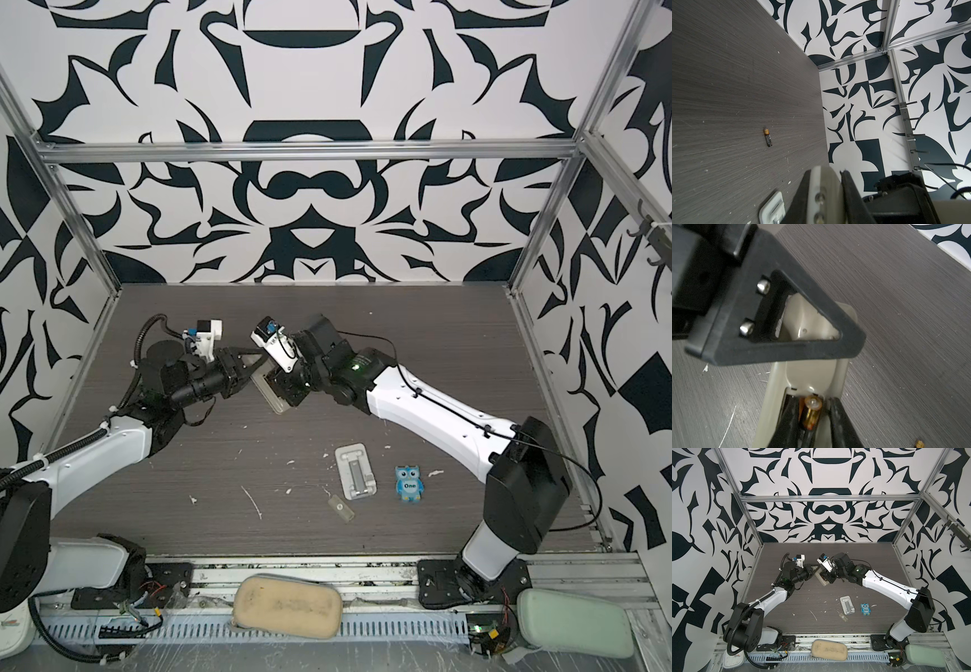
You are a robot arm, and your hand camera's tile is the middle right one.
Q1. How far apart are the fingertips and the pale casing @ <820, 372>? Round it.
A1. 2 cm.

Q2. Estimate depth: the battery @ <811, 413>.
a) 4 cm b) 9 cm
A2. b)

